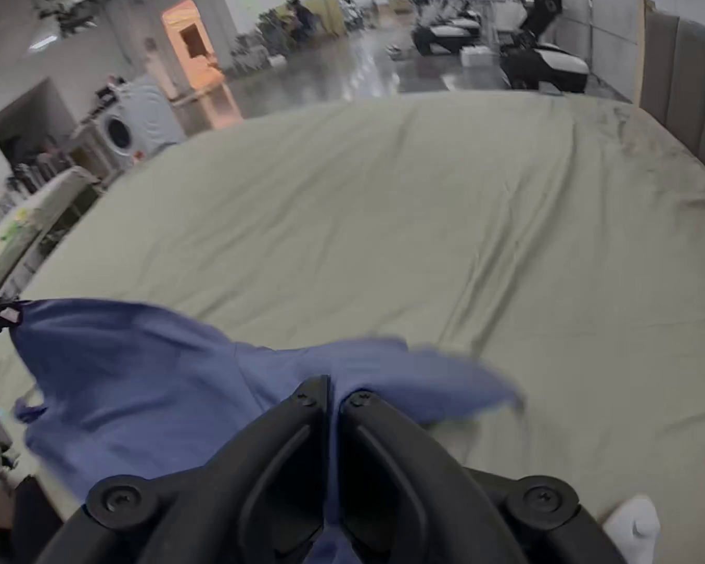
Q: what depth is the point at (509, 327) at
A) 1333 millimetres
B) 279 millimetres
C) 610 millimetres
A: B
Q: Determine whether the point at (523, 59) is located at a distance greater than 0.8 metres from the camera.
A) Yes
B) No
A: A
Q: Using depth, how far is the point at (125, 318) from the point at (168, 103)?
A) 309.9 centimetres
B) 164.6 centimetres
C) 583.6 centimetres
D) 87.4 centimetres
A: A
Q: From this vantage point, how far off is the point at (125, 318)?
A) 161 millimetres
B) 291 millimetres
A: B
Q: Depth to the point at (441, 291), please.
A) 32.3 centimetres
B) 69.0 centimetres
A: A
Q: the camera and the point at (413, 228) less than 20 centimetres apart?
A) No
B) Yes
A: A
